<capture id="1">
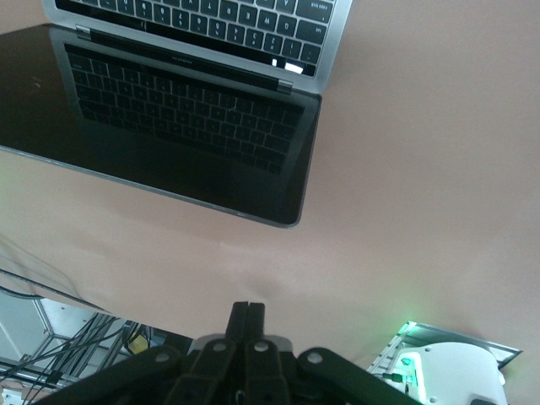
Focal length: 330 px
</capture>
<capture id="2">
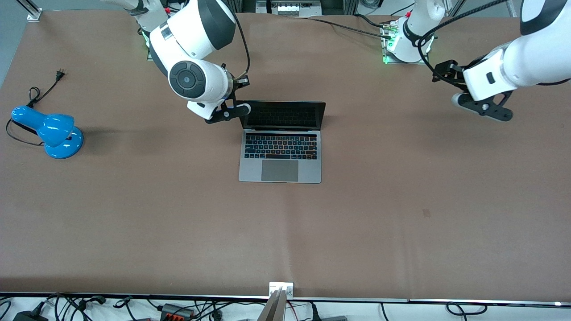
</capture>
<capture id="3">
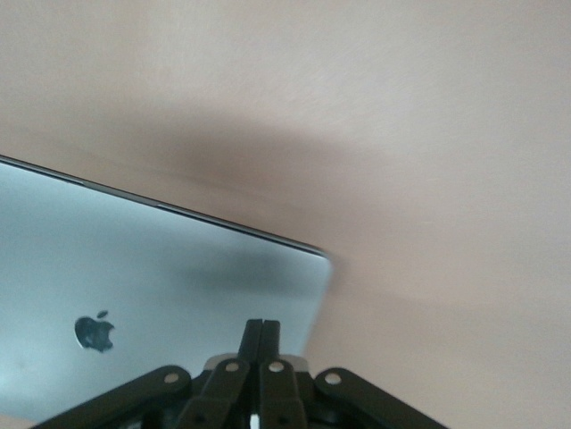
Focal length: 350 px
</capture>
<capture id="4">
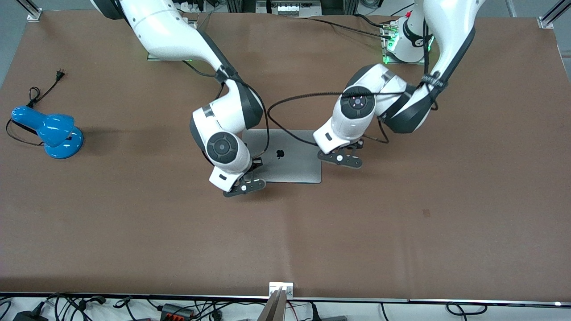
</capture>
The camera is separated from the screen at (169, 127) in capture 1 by 0.235 m.
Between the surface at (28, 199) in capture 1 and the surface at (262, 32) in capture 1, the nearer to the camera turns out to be the surface at (262, 32) in capture 1.
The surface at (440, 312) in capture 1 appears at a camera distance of 0.516 m.
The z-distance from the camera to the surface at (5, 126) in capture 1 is 0.197 m.
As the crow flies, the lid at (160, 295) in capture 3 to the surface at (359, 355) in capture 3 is 0.160 m.
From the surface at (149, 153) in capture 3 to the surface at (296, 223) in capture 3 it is 0.111 m.
